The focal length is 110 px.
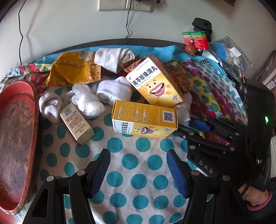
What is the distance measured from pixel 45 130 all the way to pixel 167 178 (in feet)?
0.751

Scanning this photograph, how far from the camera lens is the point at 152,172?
0.151 meters

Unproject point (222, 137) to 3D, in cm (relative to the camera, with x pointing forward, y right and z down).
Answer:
(14.0, 13.6, 3.8)

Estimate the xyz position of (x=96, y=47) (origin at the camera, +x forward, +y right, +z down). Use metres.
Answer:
(0.279, -0.124, -0.196)

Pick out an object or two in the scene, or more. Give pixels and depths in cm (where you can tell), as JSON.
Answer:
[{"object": "white socks", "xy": [114, 91], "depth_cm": 16.5}, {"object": "foil packets", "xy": [74, 69], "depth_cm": 20.2}, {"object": "red tray", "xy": [14, 140]}, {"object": "small beige box", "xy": [77, 124], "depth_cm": 14.2}]

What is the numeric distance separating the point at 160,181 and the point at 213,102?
22.3cm

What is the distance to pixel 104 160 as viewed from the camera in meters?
0.097

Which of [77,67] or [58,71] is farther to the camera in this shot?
[77,67]

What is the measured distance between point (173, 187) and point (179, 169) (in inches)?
3.90

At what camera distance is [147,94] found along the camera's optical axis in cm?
17.8

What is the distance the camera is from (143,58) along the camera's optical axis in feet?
0.652

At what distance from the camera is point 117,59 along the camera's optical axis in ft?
0.646

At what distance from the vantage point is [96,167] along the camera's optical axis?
0.261 ft

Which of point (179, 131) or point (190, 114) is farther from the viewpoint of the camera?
point (190, 114)

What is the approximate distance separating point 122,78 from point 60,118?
4.82 inches

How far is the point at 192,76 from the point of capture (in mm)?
286

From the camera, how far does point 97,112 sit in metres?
0.155

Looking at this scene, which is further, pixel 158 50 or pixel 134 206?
pixel 158 50
